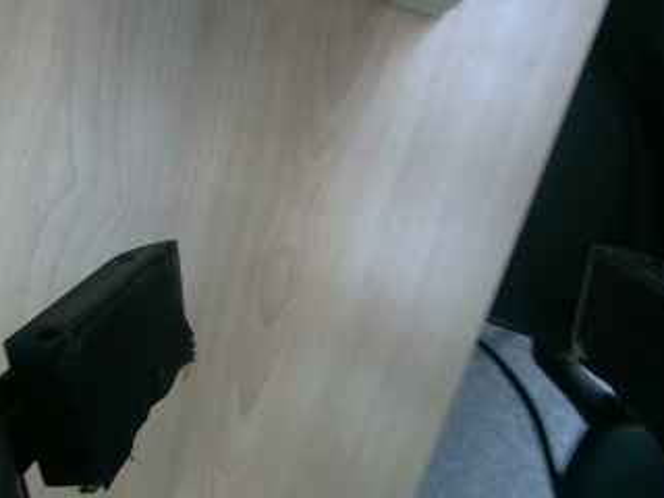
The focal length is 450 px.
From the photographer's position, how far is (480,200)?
25.5cm

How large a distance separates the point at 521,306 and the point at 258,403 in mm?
222

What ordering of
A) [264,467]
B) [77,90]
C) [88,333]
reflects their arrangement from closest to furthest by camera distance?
[88,333] < [77,90] < [264,467]

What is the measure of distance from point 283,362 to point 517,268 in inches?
7.52

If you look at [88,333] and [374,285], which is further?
[374,285]

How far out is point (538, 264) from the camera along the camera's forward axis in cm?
33.2

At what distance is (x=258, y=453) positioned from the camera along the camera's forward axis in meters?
0.27

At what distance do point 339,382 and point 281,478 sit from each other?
7.1 centimetres

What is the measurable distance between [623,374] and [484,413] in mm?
919

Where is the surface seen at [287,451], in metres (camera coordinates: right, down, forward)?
(-0.027, 0.123, 0.273)

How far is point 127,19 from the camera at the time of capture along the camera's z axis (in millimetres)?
230

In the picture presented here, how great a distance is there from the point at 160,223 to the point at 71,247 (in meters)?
0.05

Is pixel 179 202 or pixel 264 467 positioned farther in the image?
pixel 264 467

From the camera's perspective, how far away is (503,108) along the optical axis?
24.8 cm

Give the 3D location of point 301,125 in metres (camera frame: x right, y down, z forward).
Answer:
(-0.016, -0.067, 0.243)

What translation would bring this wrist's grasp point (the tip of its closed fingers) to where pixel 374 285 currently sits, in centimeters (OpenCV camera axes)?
(1.3, 1.3, 14.6)

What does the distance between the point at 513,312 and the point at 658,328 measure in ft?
1.02

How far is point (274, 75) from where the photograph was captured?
0.781 ft

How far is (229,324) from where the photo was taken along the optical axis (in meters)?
0.26

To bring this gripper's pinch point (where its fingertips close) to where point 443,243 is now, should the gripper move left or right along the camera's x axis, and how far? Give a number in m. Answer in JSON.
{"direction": "right", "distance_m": 0.052}

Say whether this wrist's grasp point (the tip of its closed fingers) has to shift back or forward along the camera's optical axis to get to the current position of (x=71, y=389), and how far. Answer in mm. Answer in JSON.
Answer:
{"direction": "back", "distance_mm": 51}

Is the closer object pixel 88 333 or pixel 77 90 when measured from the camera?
pixel 88 333

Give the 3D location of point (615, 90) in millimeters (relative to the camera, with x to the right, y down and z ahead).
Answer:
(186, -104, 291)

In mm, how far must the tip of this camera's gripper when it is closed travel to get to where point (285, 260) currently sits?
146

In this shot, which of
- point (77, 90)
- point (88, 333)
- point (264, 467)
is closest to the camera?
point (88, 333)

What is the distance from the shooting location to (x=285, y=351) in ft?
0.86

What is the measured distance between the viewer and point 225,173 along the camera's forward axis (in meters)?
0.24
